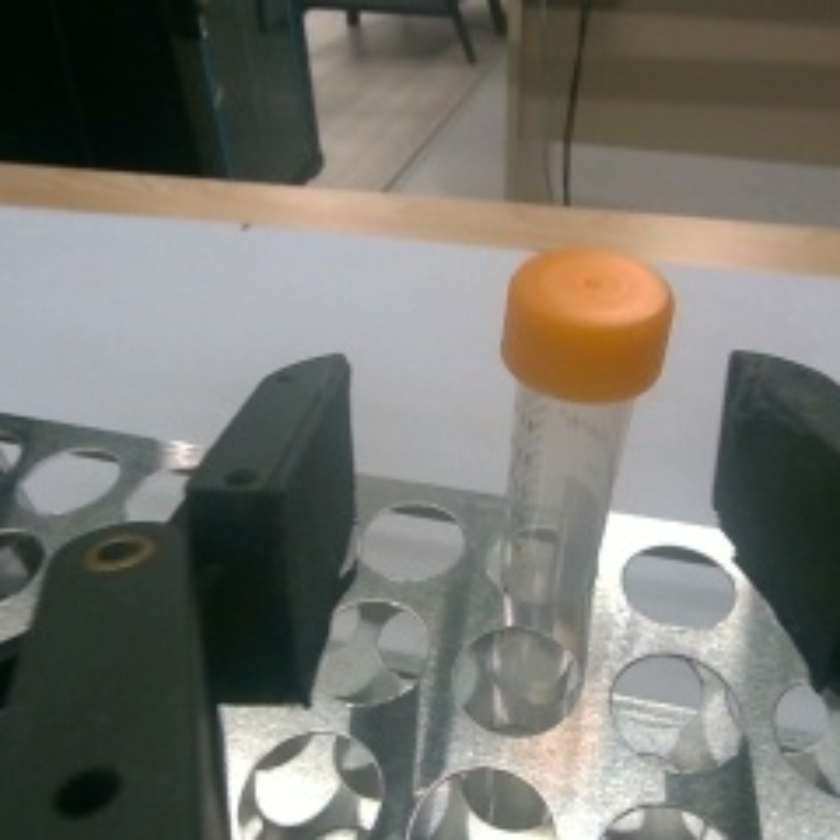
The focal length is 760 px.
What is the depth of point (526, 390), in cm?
10.0
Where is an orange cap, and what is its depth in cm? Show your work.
Position in the image: (589, 320)
Endpoints: (509, 311), (667, 340)
Size in pixels = sqrt((667 - 509)**2 + (340 - 311)**2) = 161 px
True size ~ 2.0 cm
Depth = focal length * true size / size in pixels = 760 * 2.0 / 161 = 9.4 cm
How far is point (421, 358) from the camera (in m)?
0.309
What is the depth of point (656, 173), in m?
2.211
